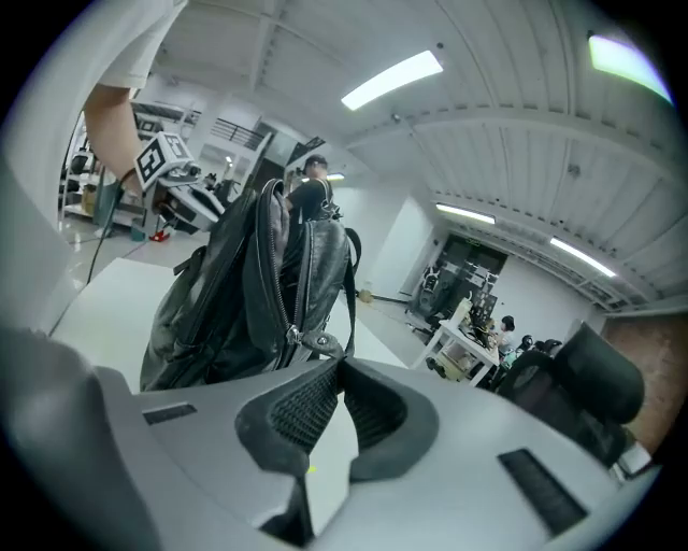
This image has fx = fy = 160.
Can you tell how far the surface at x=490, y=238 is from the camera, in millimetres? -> 3066 mm
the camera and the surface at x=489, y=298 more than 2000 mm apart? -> no
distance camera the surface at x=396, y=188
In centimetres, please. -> 312.7 cm
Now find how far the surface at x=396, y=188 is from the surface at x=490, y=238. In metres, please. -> 2.601 m
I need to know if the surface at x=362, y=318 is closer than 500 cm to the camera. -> yes
